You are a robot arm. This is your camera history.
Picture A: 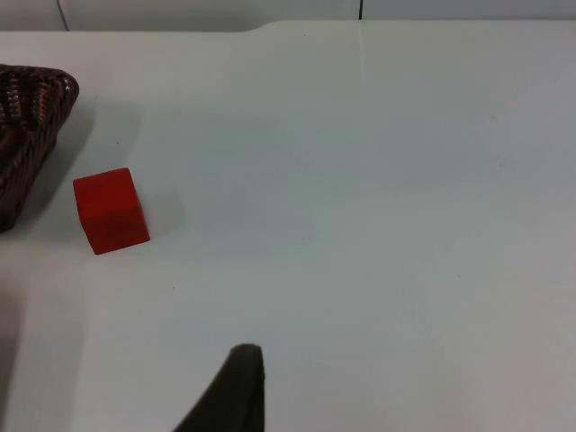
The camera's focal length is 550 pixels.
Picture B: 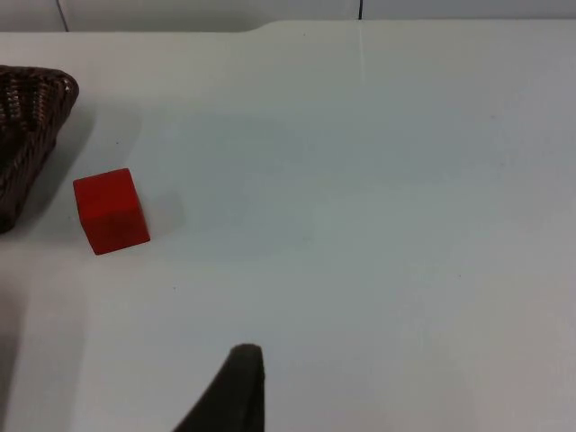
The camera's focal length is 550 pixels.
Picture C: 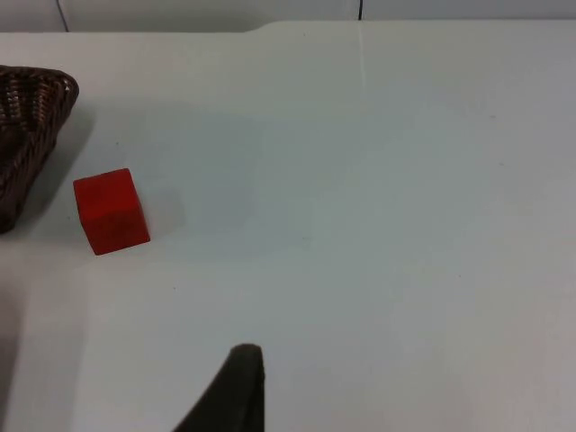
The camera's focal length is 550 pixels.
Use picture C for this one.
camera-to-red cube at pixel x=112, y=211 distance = 45.6 cm
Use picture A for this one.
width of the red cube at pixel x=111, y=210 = 5.0 cm
